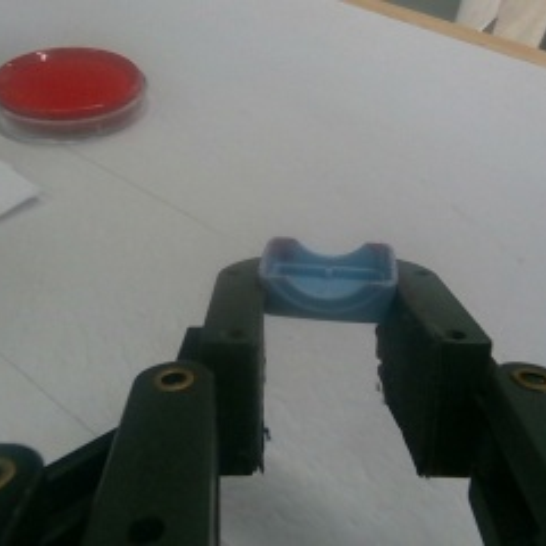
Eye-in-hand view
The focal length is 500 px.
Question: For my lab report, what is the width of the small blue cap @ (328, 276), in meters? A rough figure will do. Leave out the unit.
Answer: 0.01

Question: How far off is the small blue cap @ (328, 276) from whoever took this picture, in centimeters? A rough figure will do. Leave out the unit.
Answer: 8

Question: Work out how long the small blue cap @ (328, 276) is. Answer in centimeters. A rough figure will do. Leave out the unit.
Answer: 2

